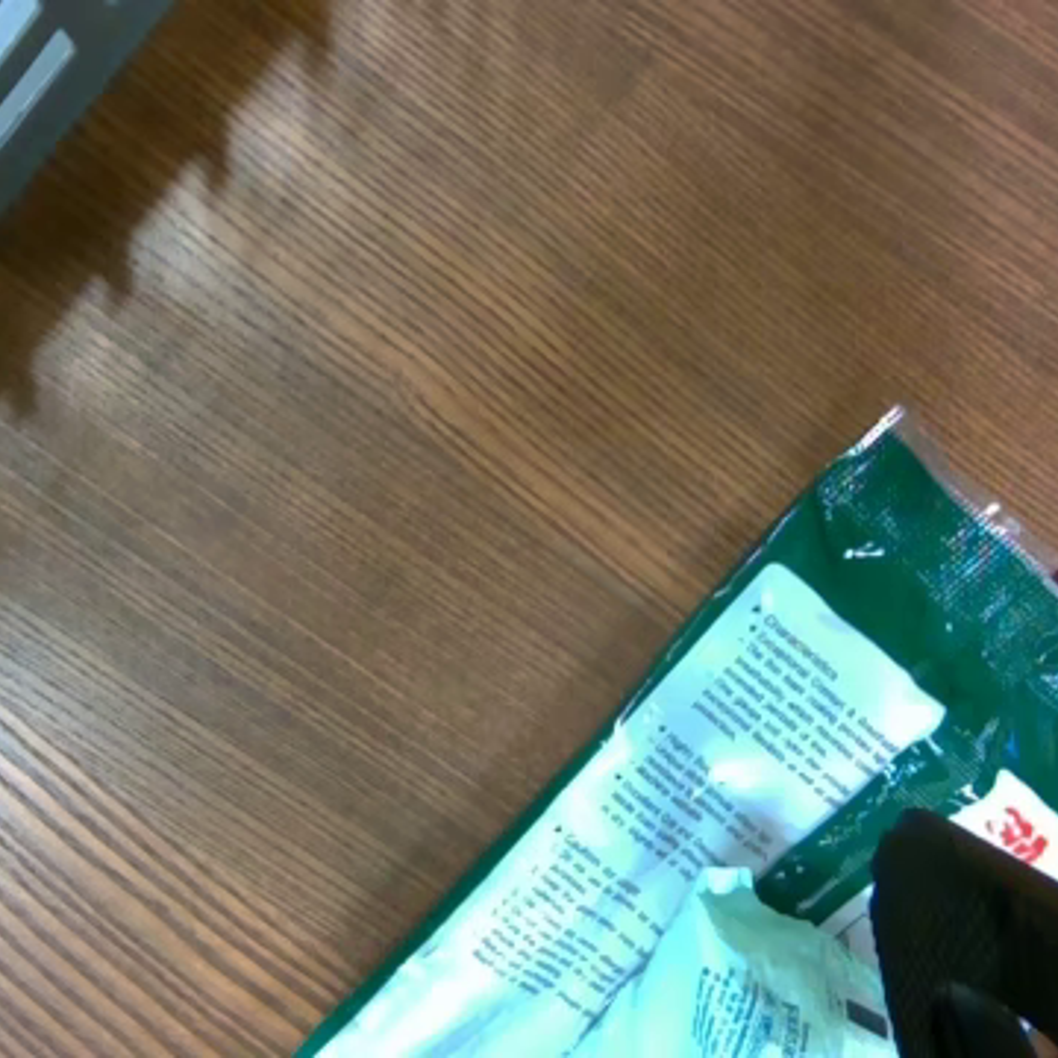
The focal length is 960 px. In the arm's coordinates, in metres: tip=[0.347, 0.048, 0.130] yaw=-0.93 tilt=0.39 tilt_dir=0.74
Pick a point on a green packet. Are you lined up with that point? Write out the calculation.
Green packet: pixel (897, 674)
Spot straight below the gripper: (408, 631)
Gap right in the image ≈ 0.114 m
Gap up in the image ≈ -0.006 m
Image right, in the arm's axes = (cos(yaw), sin(yaw)) = (cos(-0.93), sin(-0.93)) = (0.598, -0.802)
Image up, in the arm's axes = (-sin(yaw), cos(yaw)) = (0.802, 0.598)
Move = gap right * image right + gap up * image up = 0.114 * (0.598, -0.802) + (-0.006) * (0.802, 0.598) = (0.063, -0.095) m
New position = tip + move = (0.347, 0.048) + (0.063, -0.095) = (0.410, -0.047) m
Length of the move = sqrt(0.063^2 + (-0.095)^2) = 0.114 m
Lined up (within 0.02 m)? 0.114 >= 0.02, so no
